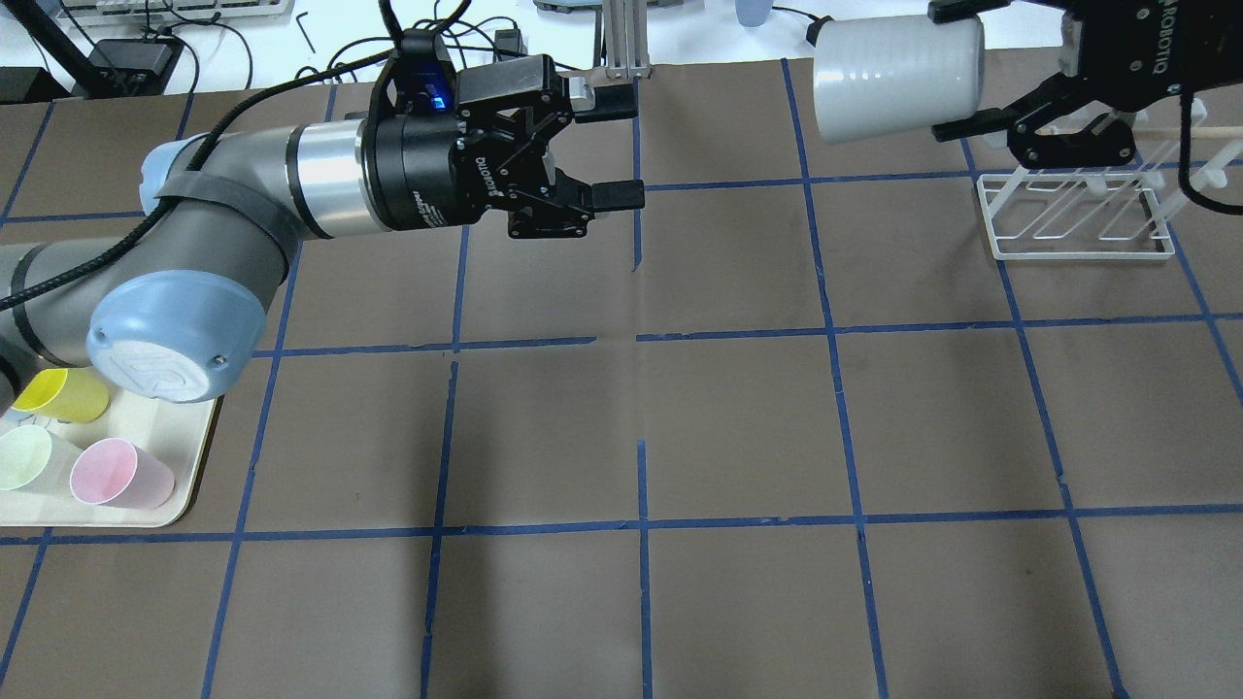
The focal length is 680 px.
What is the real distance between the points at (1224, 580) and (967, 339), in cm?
36.0
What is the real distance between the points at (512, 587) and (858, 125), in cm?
60.5
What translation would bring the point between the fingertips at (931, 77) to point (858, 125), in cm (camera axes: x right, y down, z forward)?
-3.9, 2.5, 0.9
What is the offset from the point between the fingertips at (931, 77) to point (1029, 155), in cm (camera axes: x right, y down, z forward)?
5.8, 4.5, 0.2
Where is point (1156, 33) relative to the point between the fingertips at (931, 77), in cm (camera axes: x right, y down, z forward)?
9.8, -0.7, -4.0
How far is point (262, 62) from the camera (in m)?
1.24
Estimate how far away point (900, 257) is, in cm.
91.0
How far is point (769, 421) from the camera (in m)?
0.83
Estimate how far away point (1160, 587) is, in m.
0.73
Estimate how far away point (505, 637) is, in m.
0.74
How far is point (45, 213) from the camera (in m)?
1.04
